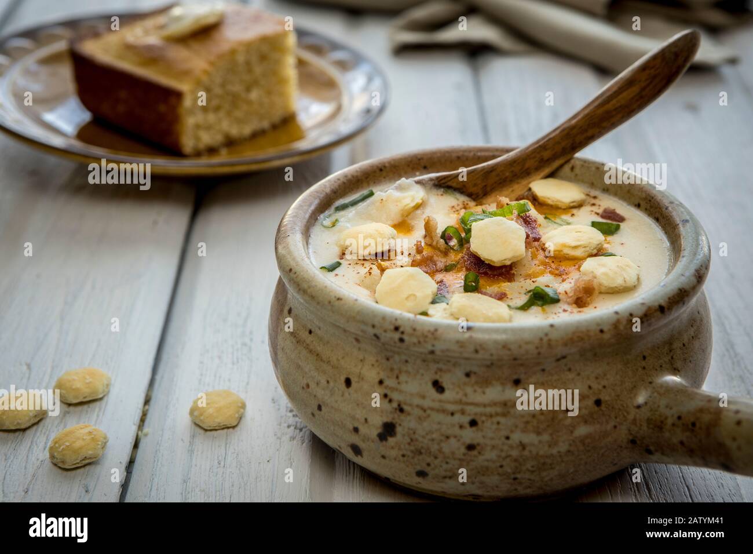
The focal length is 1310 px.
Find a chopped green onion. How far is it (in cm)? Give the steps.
Position in the image: (540, 297)
Opposite edges: (514, 307), (556, 292)
Size in the image = sqrt((556 - 514)^2 + (307 - 292)^2) = 45 px
Actual size ≈ 1.3 cm
Depth = focal length * actual size / size in the image = 1310 * 1.3 / 45 = 37.8 cm
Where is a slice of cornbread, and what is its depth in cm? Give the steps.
Position in the image: (190, 76)
Opposite edges: (75, 78), (296, 74)
Size in the image = sqrt((296 - 75)^2 + (78 - 74)^2) = 221 px
Actual size ≈ 9.6 cm
Depth = focal length * actual size / size in the image = 1310 * 9.6 / 221 = 56.9 cm
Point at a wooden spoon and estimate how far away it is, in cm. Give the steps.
Position in the image: (578, 125)
Opposite edges: (422, 184), (700, 39)
Size in the image = sqrt((700 - 422)^2 + (184 - 39)^2) = 314 px
Actual size ≈ 10.0 cm
Depth = focal length * actual size / size in the image = 1310 * 10.0 / 314 = 41.7 cm
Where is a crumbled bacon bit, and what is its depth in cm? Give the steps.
Position in the image: (486, 268)
Opposite edges: (461, 258), (514, 277)
Size in the image = sqrt((514 - 461)^2 + (277 - 258)^2) = 56 px
Actual size ≈ 1.6 cm
Depth = focal length * actual size / size in the image = 1310 * 1.6 / 56 = 37.4 cm
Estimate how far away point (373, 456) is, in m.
0.359
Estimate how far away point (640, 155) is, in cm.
57.8
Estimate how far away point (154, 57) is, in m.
0.560
